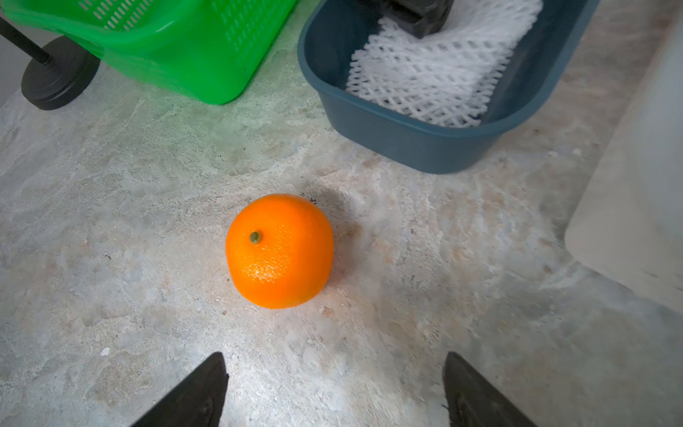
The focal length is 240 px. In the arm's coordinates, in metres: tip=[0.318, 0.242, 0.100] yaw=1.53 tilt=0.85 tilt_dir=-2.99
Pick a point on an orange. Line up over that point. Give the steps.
Orange: at (278, 242)
Where the gripper would land: (356, 345)
Offset right in the picture ≈ -0.040 m
Offset up in the picture ≈ 0.056 m
Picture right, in the arm's axes = (cos(yaw), sin(yaw)) = (cos(1.53), sin(1.53)) = (0.041, 0.999)
Picture up, in the arm's axes = (-sin(yaw), cos(yaw)) = (-0.999, 0.041)
Move = offset right * picture right + offset up * picture up = -0.040 * (0.041, 0.999) + 0.056 * (-0.999, 0.041) = (-0.058, -0.038) m
Target = tip + move = (0.318, 0.242) + (-0.058, -0.038) = (0.260, 0.204) m
Distance to move = sqrt((-0.058)^2 + (-0.038)^2) = 0.069 m
Lined up before the move (within 0.02 m)? 0.069 >= 0.02, so no
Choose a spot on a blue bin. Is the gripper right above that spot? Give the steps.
Blue bin: at (432, 148)
Where the gripper would land: (356, 345)
Offset right in the picture ≈ 0.057 m
Offset up in the picture ≈ 0.112 m
Picture right, in the arm's axes = (cos(yaw), sin(yaw)) = (cos(1.53), sin(1.53)) = (0.041, 0.999)
Picture up, in the arm's axes = (-sin(yaw), cos(yaw)) = (-0.999, 0.041)
Move = offset right * picture right + offset up * picture up = 0.057 * (0.041, 0.999) + 0.112 * (-0.999, 0.041) = (-0.110, 0.062) m
Target = tip + move = (0.318, 0.242) + (-0.110, 0.062) = (0.208, 0.304) m
Distance to move = sqrt((-0.110)^2 + 0.062^2) = 0.126 m
Lined up (within 0.02 m)? 0.126 >= 0.02, so no
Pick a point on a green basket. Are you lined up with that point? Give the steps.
Green basket: at (190, 46)
Where the gripper would land: (356, 345)
Offset right in the picture ≈ -0.123 m
Offset up in the picture ≈ 0.211 m
Picture right, in the arm's axes = (cos(yaw), sin(yaw)) = (cos(1.53), sin(1.53)) = (0.041, 0.999)
Picture up, in the arm's axes = (-sin(yaw), cos(yaw)) = (-0.999, 0.041)
Move = offset right * picture right + offset up * picture up = -0.123 * (0.041, 0.999) + 0.211 * (-0.999, 0.041) = (-0.216, -0.114) m
Target = tip + move = (0.318, 0.242) + (-0.216, -0.114) = (0.102, 0.128) m
Distance to move = sqrt((-0.216)^2 + (-0.114)^2) = 0.244 m
Lined up (within 0.02 m)? 0.244 >= 0.02, so no
